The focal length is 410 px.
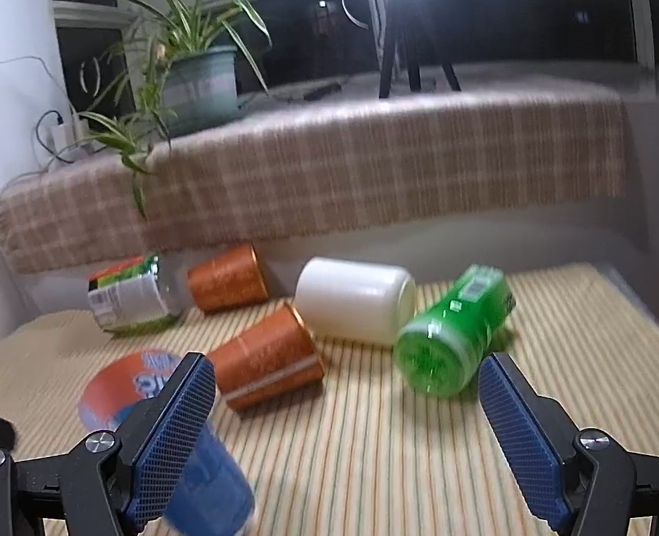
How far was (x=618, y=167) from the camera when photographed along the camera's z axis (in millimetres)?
397

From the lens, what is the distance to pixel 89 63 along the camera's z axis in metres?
0.824

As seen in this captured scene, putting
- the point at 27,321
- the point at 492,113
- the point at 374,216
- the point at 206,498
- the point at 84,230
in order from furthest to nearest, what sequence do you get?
1. the point at 27,321
2. the point at 84,230
3. the point at 374,216
4. the point at 492,113
5. the point at 206,498

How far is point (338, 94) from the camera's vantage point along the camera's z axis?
2.078ft

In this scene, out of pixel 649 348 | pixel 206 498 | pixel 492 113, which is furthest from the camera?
pixel 492 113

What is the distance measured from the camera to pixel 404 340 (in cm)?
30.3

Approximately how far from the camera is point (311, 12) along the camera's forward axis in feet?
3.348

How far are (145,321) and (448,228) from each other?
0.368m

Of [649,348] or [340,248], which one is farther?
[340,248]

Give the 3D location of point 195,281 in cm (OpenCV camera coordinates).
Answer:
(-15.2, 1.6, 45.3)

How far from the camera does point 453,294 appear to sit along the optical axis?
33.0 cm

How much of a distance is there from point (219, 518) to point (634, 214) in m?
0.564

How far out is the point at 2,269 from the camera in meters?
0.542

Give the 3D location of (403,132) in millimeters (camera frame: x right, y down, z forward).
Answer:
(78, -144, 417)

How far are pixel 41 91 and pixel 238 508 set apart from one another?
82.9cm

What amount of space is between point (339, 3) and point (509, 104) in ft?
2.800

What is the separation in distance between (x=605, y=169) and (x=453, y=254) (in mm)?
220

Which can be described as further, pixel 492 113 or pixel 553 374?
pixel 492 113

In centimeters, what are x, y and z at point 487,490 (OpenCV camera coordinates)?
(9.9, 14.4, 22.3)

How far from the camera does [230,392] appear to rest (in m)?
0.304

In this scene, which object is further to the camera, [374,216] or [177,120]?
[177,120]

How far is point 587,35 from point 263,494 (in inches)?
55.37

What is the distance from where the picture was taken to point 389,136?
42.1 cm
